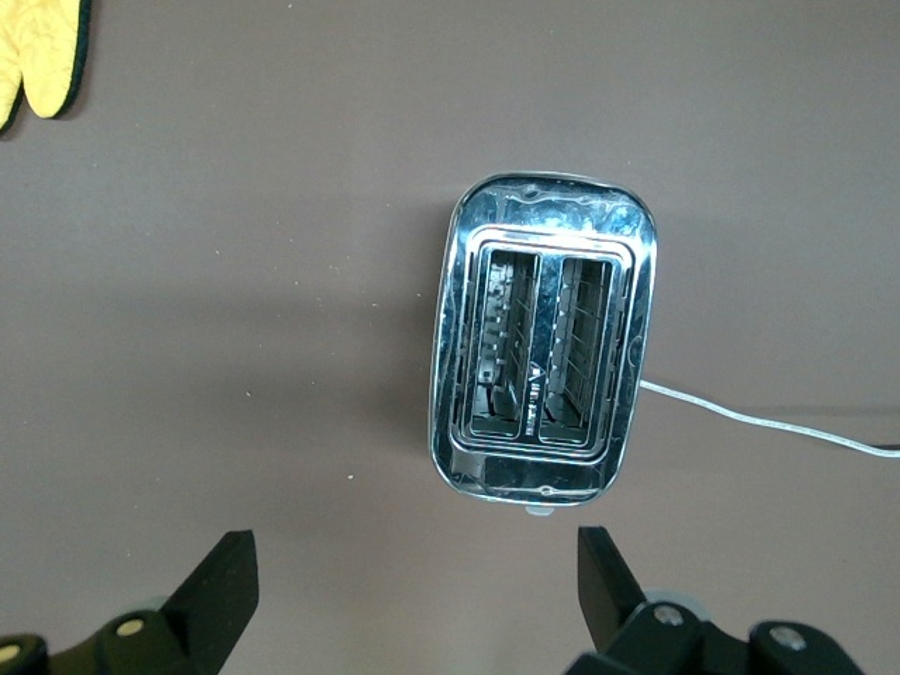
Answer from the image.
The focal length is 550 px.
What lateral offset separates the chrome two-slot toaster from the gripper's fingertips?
About 3.1 in right.
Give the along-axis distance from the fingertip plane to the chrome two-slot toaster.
9.4 in.
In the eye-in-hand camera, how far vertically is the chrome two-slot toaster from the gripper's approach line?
Offset is 0.9 in up.
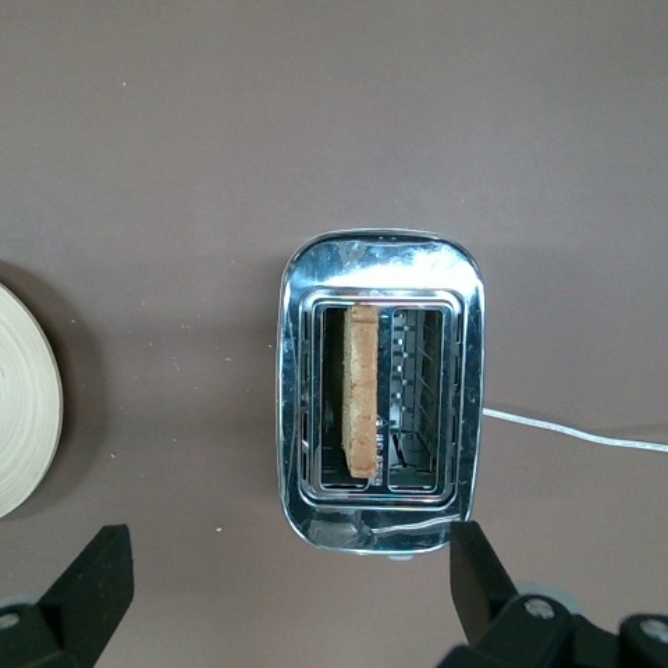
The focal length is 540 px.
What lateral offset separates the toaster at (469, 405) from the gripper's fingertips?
About 4.7 in right.
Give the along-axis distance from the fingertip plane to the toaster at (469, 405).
9.3 in.
